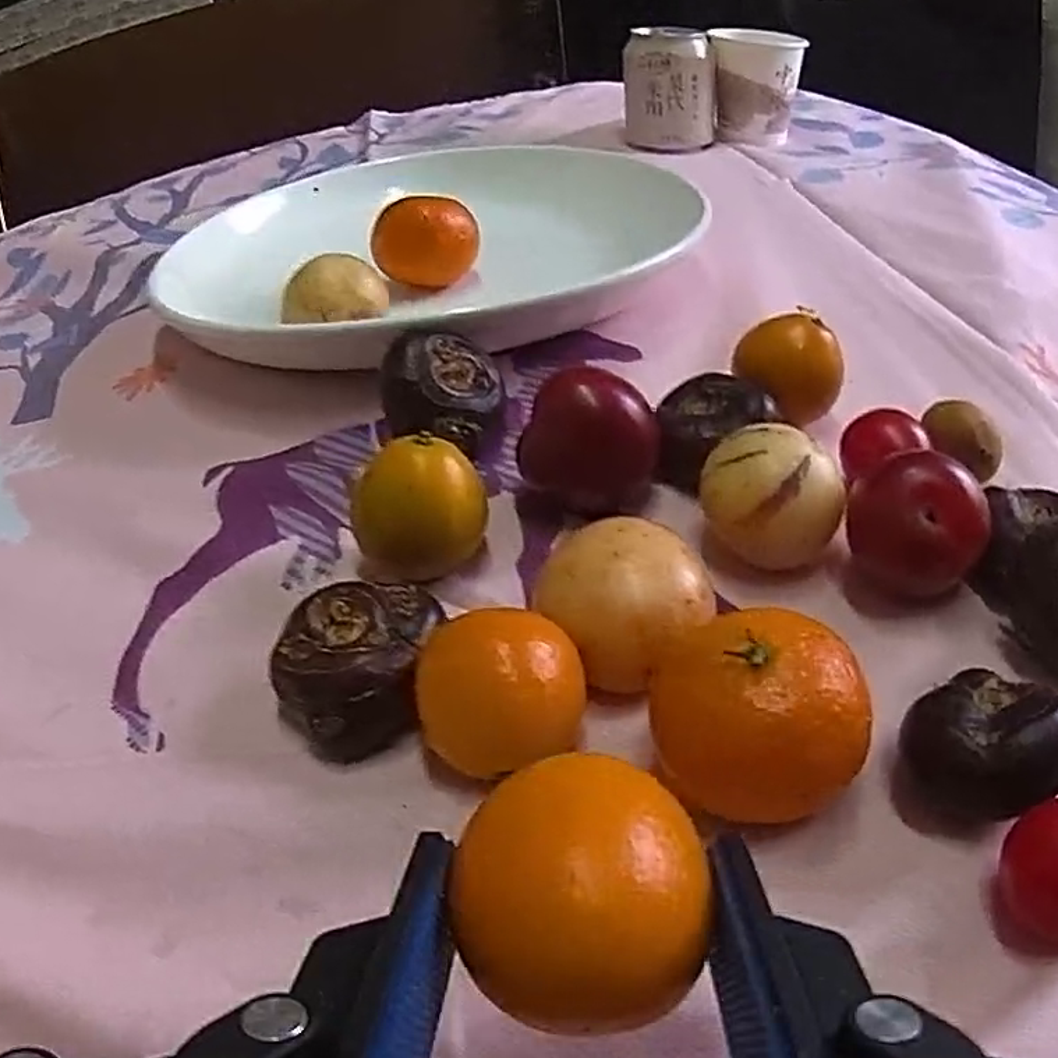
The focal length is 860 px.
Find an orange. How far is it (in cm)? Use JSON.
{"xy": [581, 890], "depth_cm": 10.3}
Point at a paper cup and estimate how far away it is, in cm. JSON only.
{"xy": [756, 84], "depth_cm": 50.6}
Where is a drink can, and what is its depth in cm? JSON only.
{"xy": [667, 89], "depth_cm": 50.2}
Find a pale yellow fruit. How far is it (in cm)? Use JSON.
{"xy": [333, 287], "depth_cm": 28.2}
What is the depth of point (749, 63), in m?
0.494
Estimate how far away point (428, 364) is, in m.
0.255
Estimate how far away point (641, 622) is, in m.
0.188
